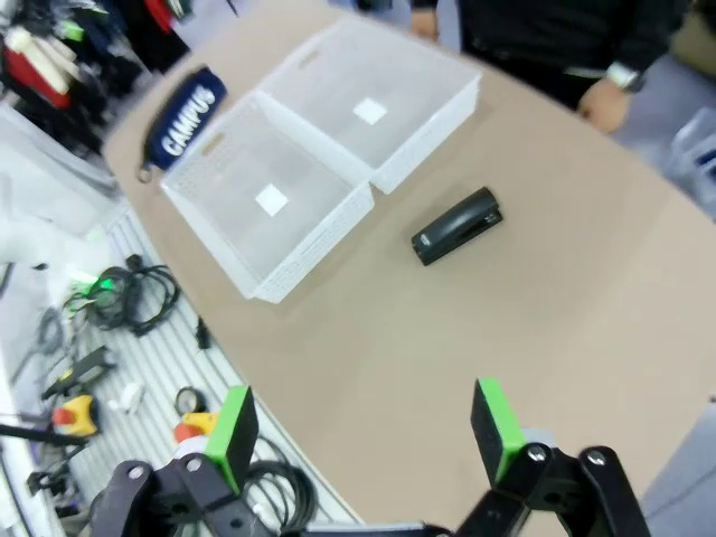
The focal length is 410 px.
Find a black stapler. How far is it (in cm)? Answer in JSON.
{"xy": [476, 213], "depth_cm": 45.5}
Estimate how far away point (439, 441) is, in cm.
42.8
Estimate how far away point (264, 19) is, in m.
0.80
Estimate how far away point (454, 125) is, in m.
0.54
